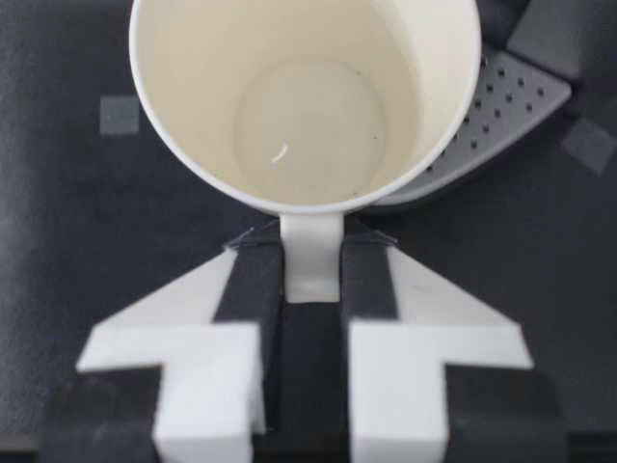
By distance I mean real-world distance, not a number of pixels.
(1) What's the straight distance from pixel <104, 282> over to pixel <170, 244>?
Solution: 3.5 centimetres.
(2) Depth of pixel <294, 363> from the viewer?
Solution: 27.9 centimetres.
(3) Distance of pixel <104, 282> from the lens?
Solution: 28.5 centimetres.
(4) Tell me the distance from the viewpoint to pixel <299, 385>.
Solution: 27.7 centimetres.
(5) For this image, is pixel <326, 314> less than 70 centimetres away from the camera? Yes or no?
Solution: Yes.
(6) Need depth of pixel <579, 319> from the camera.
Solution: 28.0 centimetres.
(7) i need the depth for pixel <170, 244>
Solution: 28.8 centimetres.
